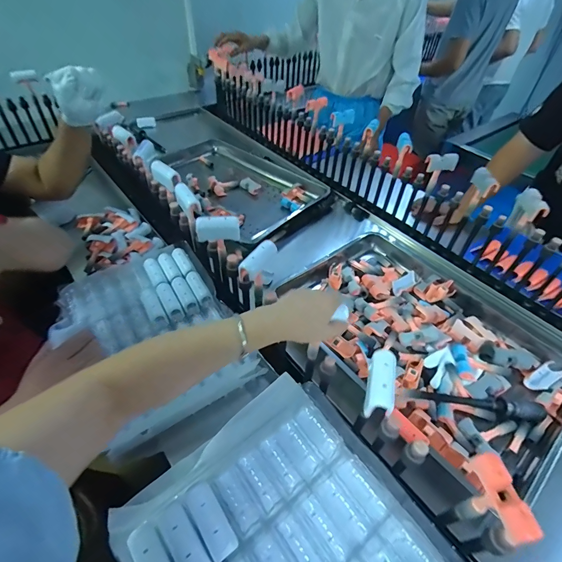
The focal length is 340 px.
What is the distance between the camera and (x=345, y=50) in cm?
129.4

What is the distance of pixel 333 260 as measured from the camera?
88.7cm

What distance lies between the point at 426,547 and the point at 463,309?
55.0 centimetres

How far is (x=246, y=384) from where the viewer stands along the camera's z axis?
2.026 feet

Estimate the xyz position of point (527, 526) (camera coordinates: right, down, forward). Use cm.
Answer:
(22.6, 22.5, 30.9)

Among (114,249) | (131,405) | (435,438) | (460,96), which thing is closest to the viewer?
(131,405)

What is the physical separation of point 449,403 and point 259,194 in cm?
82.7

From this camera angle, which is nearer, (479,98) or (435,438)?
(435,438)

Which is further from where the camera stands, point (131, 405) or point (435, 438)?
point (435, 438)

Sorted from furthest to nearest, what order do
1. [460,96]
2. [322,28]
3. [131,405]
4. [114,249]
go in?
1. [460,96]
2. [322,28]
3. [114,249]
4. [131,405]

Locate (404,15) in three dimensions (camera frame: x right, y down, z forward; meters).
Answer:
(0.422, -0.910, 1.150)

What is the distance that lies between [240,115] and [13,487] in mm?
1439

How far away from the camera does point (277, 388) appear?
1.600ft

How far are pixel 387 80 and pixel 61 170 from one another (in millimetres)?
1207

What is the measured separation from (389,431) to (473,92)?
2094 mm

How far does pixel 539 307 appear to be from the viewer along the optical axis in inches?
32.25

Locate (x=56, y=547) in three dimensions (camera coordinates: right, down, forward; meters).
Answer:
(-0.159, 0.189, 0.237)

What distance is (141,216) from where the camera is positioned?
97.0 cm

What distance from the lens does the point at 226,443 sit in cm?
44.0

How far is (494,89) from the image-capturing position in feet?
6.956

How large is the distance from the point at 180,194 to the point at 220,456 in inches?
19.43

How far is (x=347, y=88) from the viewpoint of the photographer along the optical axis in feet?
4.462

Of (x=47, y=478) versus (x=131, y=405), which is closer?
(x=47, y=478)
